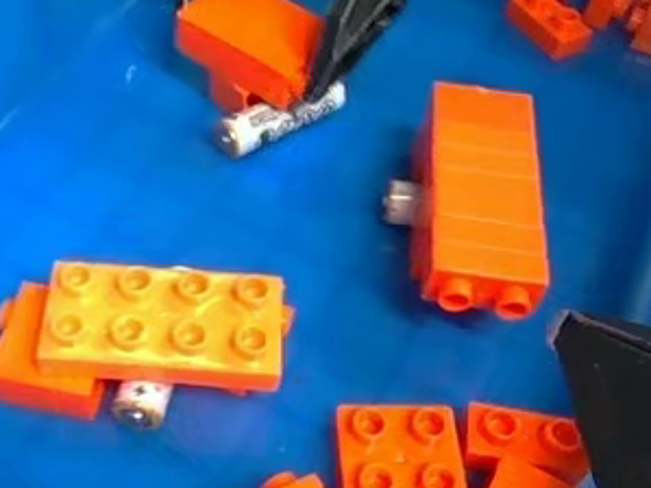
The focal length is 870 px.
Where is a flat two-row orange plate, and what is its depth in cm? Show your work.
Position in the image: (157, 323)
Endpoints: (42, 315), (283, 335)
Span in the image = √((283 - 42)² + (335 - 315)²) = 242 px
Real span ≈ 5.9 cm
Depth = focal length · real span / span in the image = 870 · 5.9 / 242 = 21.2 cm
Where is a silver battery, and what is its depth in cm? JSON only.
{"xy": [284, 120], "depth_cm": 27.3}
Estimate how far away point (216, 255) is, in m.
0.253
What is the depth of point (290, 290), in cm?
24.7
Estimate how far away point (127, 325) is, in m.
0.211
